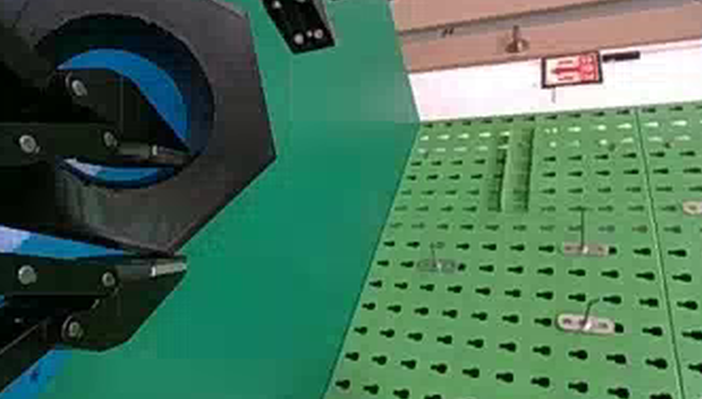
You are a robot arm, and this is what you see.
From the camera, how far is pixel (442, 249)? I need it in centimetres. Return JSON. Answer: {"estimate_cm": 86.7}
Given 30 cm, is pixel (563, 262) nearer the camera than that? Return JSON. Answer: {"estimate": false}
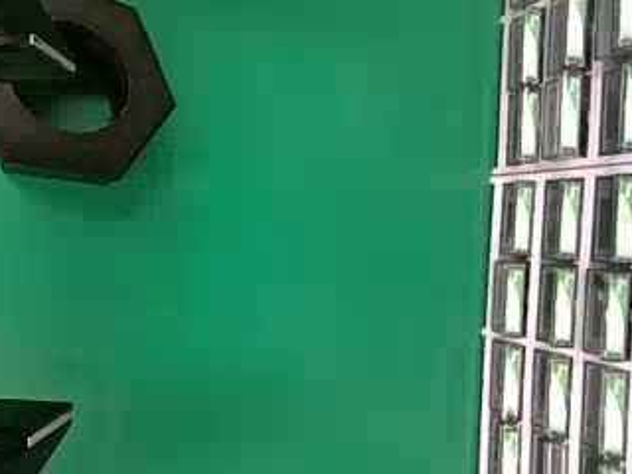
From the camera, how far is pixel (384, 30)? I need it in centimetres. Return JSON. Answer: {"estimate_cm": 40.4}
Given 54 cm, is pixel (376, 429) nearer the camera than that? Return JSON. Answer: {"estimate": true}
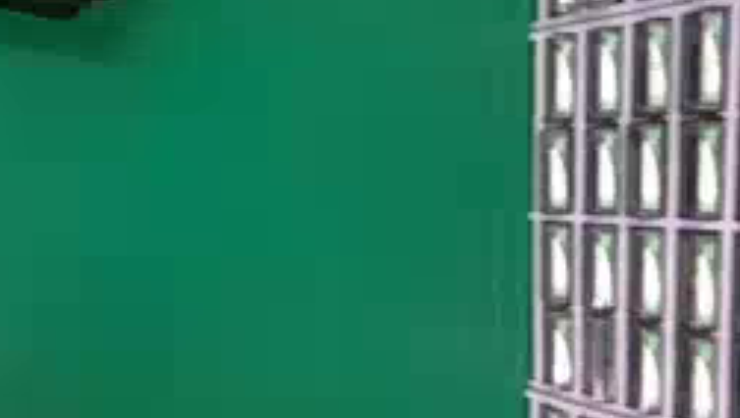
From the camera, how far is pixel (437, 228)? I need it in centimetres. Return JSON. Answer: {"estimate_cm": 51.1}
Given 20 cm, is pixel (240, 104) nearer the camera than that? Return JSON. Answer: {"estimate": false}
